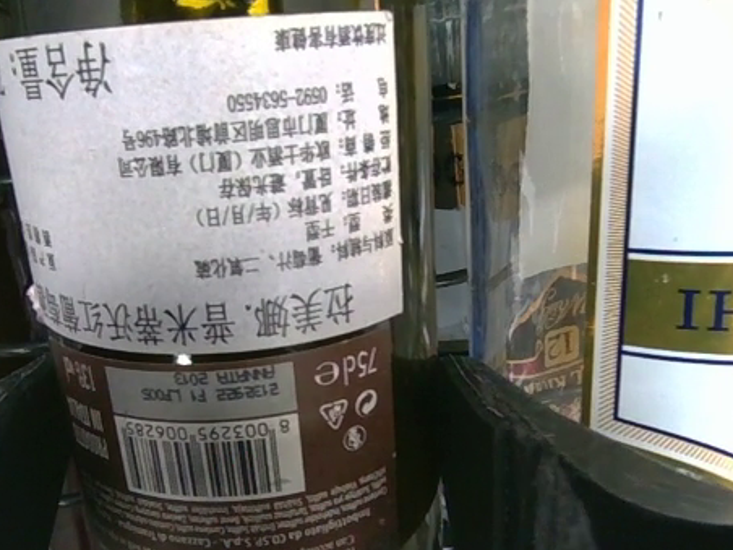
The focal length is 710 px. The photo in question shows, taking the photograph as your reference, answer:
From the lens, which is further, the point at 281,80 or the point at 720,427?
the point at 720,427

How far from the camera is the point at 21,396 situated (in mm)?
111

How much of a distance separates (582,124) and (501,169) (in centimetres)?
1.9

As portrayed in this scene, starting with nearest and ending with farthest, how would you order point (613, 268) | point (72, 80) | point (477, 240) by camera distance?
1. point (72, 80)
2. point (613, 268)
3. point (477, 240)

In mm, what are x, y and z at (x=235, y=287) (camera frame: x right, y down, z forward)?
(-19, 2, 98)

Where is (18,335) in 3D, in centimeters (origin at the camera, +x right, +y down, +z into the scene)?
(-10.2, 1.8, 19.7)

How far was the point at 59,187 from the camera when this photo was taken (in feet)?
0.32

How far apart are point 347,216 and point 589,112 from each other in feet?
0.13

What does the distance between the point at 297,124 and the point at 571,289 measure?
0.06 meters

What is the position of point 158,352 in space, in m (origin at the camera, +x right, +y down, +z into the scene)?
(-0.031, 0.011, 0.101)

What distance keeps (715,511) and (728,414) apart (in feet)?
0.16

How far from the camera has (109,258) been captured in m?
0.10

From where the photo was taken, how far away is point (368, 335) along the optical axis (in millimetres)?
109

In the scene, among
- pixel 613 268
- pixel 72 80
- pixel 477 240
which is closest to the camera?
pixel 72 80

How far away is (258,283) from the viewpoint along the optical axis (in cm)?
9.9

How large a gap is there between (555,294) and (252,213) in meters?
0.06

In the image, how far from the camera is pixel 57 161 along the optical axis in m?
0.10

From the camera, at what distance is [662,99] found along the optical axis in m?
0.10

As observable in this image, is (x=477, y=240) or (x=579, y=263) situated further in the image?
(x=477, y=240)

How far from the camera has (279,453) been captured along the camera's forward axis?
4.19 inches

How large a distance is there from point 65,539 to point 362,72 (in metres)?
0.22

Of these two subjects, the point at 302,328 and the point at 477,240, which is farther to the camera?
the point at 477,240

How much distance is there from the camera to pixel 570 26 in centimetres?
10.8
